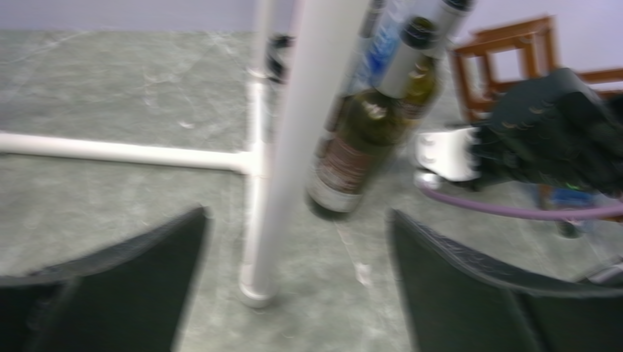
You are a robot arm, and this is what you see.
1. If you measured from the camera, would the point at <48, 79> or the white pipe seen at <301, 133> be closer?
white pipe seen at <301, 133>
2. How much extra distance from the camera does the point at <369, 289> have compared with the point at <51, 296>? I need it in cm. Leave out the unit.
37
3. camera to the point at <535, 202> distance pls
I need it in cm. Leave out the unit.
60
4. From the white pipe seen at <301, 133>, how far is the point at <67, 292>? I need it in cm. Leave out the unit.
10
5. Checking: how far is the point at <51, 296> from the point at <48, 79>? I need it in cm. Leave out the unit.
61
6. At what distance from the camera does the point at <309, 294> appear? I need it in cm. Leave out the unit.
40
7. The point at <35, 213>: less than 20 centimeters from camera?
no
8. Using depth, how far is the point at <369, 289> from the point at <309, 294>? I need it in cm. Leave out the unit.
8
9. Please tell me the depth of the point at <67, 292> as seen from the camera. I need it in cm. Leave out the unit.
6
